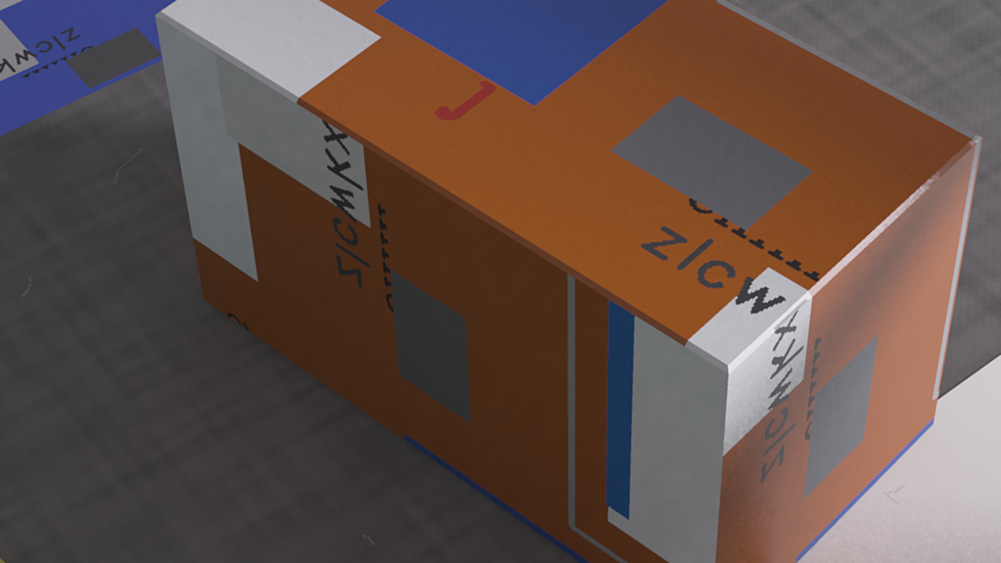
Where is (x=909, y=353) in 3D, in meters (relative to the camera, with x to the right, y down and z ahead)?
(0.072, 0.013, 0.423)

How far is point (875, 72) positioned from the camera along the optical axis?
523 millimetres

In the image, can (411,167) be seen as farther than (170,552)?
No

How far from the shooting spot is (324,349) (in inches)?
17.91

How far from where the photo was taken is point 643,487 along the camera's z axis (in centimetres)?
40.2

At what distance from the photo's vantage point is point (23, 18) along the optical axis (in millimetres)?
1510

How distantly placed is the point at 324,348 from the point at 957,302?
0.416 ft

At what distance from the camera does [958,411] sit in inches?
17.98

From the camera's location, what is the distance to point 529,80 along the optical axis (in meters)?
0.41

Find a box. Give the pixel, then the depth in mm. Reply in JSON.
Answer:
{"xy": [583, 251], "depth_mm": 382}

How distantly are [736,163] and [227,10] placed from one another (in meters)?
0.10

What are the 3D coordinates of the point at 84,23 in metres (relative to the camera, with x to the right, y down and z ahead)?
(-0.263, -0.163, 1.505)

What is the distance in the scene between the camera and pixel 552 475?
0.42 m

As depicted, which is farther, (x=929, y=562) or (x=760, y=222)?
(x=929, y=562)

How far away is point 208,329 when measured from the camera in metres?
0.48

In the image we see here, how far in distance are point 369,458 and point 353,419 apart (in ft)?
0.03

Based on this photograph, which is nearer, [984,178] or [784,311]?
[784,311]

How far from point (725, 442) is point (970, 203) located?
0.07 metres
